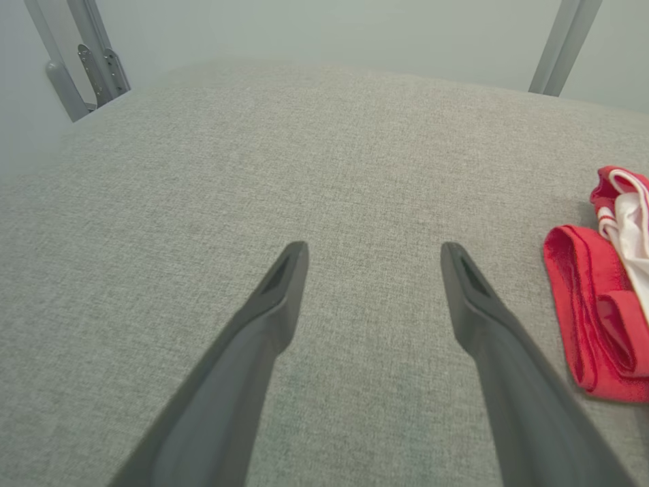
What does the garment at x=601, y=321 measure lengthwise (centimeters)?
8.5 cm.
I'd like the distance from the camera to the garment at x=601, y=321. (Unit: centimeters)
14.7 cm.
